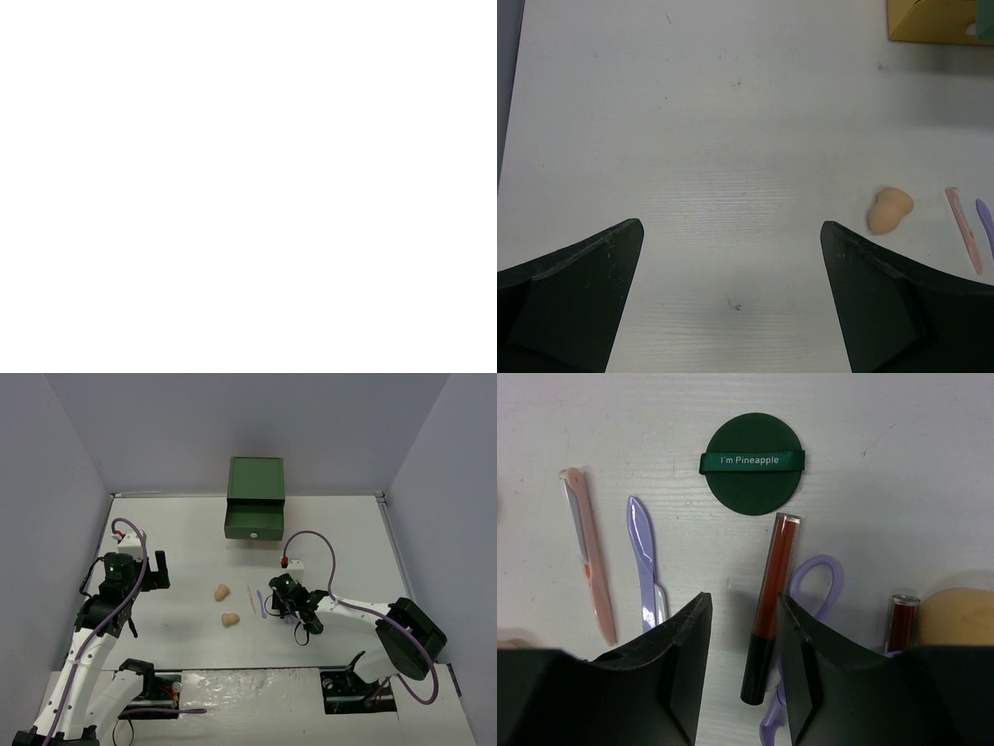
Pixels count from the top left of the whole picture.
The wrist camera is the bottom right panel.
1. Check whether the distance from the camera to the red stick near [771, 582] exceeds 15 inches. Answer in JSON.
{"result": false}
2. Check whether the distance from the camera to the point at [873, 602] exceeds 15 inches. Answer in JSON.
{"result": false}
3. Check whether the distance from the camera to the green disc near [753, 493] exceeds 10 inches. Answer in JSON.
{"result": false}
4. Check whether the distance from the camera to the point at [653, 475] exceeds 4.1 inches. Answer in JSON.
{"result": true}
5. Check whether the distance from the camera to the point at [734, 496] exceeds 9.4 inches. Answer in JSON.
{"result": false}
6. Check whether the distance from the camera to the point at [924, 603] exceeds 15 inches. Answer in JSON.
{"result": false}
